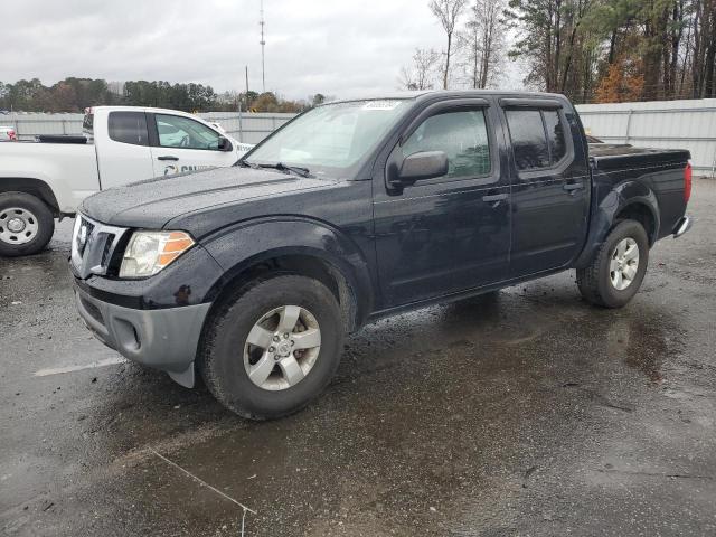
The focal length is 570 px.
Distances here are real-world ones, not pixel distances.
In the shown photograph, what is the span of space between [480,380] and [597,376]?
82 centimetres

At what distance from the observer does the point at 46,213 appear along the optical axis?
24.0 feet

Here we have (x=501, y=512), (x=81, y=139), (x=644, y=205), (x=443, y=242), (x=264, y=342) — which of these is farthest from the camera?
(x=81, y=139)

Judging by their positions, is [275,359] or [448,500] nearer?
[448,500]

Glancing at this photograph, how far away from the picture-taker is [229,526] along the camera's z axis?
236 centimetres

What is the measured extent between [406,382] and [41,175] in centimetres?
584

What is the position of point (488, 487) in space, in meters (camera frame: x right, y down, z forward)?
(0.60, 1.01, 2.62)

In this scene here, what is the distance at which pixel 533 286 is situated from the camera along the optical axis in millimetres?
5977

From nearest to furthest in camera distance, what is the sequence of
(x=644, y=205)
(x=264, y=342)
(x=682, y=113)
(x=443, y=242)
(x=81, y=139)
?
(x=264, y=342)
(x=443, y=242)
(x=644, y=205)
(x=81, y=139)
(x=682, y=113)

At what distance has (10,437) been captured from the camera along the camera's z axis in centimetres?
303

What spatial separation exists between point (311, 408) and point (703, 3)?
123 ft

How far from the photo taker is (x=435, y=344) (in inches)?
173

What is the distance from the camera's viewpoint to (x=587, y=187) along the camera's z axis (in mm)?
4574

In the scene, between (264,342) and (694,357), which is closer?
(264,342)

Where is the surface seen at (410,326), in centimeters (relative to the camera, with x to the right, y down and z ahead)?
(44, 49, 482)

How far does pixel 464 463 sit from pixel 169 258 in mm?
1770

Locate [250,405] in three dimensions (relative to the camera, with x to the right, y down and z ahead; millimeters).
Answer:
(-579, 735, 3037)

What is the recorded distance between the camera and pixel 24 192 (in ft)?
23.7

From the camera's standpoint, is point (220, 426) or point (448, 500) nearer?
point (448, 500)

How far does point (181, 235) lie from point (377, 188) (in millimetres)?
1192

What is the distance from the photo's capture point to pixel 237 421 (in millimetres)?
3199

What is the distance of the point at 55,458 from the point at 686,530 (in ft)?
9.58

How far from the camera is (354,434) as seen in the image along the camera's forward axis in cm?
307
